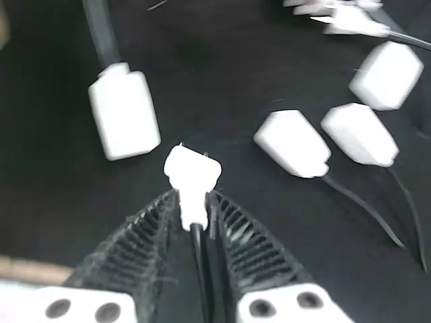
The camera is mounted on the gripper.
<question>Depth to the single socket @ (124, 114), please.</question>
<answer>Estimated at 19.1 cm.</answer>
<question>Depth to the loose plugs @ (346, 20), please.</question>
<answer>Estimated at 24.2 cm.</answer>
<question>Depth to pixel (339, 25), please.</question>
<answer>Estimated at 24.4 cm.</answer>
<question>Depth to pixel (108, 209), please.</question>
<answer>Estimated at 20.7 cm.</answer>
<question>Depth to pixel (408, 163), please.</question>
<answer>Estimated at 28.5 cm.</answer>
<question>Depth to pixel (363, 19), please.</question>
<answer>Estimated at 24.5 cm.</answer>
